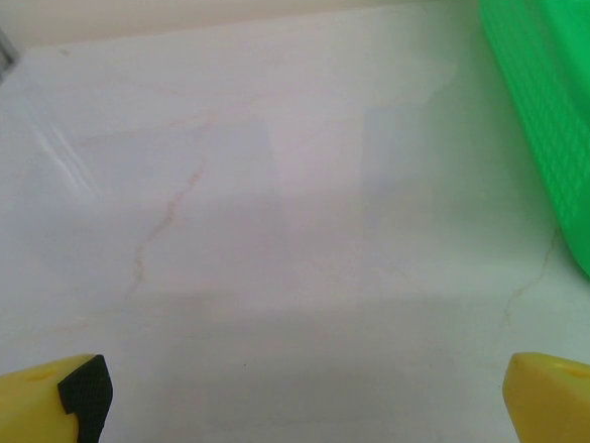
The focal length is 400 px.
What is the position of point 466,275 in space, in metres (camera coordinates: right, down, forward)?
(0.082, 0.026, 0.187)

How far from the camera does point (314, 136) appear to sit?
0.871 feet

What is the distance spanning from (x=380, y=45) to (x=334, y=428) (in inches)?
11.75

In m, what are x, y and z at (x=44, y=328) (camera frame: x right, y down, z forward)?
(-0.123, 0.052, 0.193)

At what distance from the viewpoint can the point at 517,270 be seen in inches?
7.29

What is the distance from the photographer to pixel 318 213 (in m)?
0.222

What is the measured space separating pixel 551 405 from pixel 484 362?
0.090 metres

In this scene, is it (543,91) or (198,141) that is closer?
(543,91)

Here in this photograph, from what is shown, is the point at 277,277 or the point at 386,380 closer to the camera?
the point at 386,380

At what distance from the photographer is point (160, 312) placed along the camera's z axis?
0.192 m

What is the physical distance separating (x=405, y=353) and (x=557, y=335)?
6.4 centimetres

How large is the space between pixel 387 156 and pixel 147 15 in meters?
0.304

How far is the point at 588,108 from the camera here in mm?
117

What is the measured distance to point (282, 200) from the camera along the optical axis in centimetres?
23.1

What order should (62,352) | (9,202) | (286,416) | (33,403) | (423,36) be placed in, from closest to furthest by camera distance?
(33,403), (286,416), (62,352), (9,202), (423,36)

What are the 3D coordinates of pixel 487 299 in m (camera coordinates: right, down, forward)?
(0.088, 0.035, 0.178)

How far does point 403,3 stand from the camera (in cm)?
38.3

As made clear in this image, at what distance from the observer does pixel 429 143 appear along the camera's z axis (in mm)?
250

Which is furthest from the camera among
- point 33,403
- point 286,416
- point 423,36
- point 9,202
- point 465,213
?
point 423,36

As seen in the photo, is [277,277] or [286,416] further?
[277,277]

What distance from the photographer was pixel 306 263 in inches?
7.93

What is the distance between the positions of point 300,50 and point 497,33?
0.508 ft

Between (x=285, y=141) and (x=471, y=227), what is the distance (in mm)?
128
